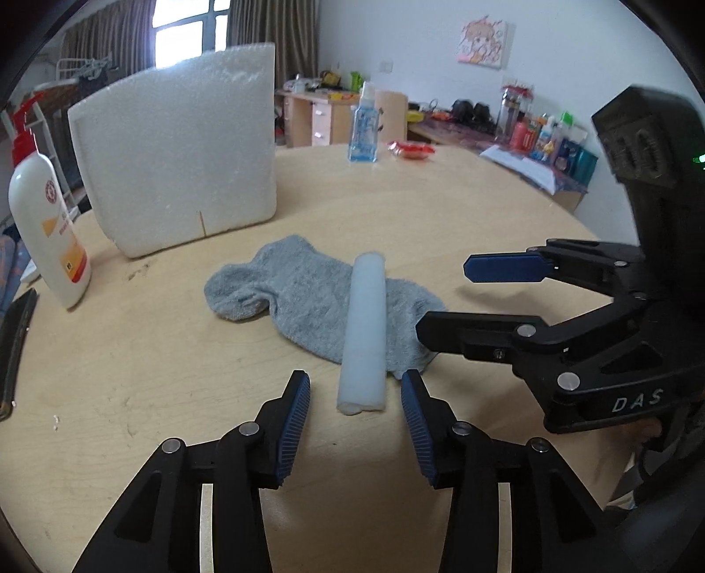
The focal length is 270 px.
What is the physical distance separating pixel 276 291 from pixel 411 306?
83 mm

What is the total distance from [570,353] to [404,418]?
8.7 centimetres

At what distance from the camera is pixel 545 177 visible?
0.54 metres

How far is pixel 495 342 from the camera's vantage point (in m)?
0.09

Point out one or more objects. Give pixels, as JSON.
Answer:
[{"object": "anime poster", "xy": [482, 42]}, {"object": "cluttered wooden desk", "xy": [308, 115]}]

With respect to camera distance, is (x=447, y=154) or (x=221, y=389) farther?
(x=447, y=154)

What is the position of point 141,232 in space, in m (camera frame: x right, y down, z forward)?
(-0.188, -0.066, 0.178)

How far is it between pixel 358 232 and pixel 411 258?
0.06 meters

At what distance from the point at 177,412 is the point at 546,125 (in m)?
1.28

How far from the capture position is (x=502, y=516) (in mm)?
90

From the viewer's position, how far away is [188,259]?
19.6 centimetres

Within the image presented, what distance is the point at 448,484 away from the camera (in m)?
0.06

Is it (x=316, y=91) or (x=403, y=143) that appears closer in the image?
(x=403, y=143)

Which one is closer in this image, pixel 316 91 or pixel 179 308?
pixel 179 308

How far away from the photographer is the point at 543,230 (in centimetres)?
29.9

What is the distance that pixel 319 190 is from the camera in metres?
0.29

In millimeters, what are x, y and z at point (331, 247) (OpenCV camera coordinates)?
(-19, -49, 217)

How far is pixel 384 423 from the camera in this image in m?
0.13
